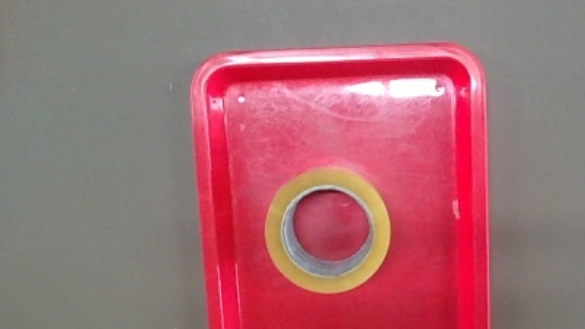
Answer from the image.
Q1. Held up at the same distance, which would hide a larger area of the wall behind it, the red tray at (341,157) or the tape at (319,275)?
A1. the red tray

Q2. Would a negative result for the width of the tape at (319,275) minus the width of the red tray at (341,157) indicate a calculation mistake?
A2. no

